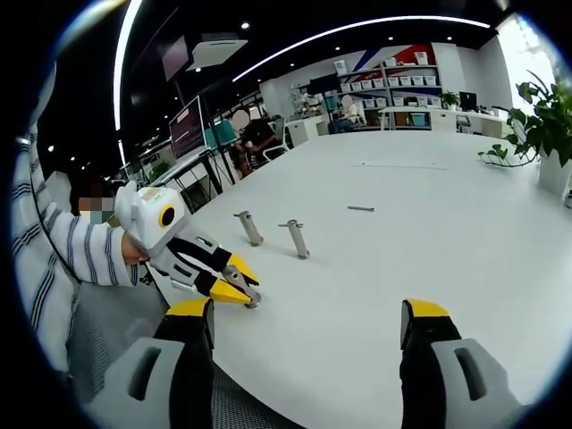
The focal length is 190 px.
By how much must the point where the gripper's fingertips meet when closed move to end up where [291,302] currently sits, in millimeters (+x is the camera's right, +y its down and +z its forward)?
(-12, 42, 90)

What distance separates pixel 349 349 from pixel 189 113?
0.943 metres

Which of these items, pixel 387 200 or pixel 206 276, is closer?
pixel 206 276

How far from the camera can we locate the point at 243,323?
0.203 meters

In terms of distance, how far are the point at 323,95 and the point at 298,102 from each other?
2074 millimetres

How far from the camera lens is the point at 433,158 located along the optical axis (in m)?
0.453

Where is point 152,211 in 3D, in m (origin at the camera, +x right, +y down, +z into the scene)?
(-0.148, -0.007, 0.151)

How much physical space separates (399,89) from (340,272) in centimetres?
551.8

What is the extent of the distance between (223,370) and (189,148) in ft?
2.832

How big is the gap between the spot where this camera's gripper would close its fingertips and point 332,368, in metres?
0.085

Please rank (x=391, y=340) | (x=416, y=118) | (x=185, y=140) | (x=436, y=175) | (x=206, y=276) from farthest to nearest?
(x=416, y=118)
(x=185, y=140)
(x=436, y=175)
(x=206, y=276)
(x=391, y=340)

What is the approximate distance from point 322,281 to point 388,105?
5550mm

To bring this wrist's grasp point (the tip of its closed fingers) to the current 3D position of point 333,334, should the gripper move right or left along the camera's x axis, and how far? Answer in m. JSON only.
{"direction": "right", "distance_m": 0.033}

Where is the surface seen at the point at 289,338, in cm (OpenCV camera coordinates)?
(-1.0, 13.0, 17.4)

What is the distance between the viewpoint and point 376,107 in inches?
169.68

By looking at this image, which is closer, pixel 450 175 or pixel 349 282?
pixel 349 282

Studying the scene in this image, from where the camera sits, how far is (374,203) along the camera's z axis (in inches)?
13.64

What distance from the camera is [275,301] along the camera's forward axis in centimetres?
22.2

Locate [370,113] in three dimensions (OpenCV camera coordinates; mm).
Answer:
(2029, -2943, 4435)

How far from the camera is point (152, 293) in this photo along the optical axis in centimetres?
27.8

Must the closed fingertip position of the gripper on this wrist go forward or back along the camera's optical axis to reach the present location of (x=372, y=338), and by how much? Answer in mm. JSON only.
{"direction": "forward", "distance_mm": 23}

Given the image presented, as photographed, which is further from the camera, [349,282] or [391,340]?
[349,282]

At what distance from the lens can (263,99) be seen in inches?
212.15

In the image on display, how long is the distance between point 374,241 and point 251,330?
20.7cm

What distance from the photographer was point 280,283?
9.70 inches

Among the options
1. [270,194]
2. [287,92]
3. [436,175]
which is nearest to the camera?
[436,175]

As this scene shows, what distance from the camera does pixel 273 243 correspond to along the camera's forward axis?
32.8 cm
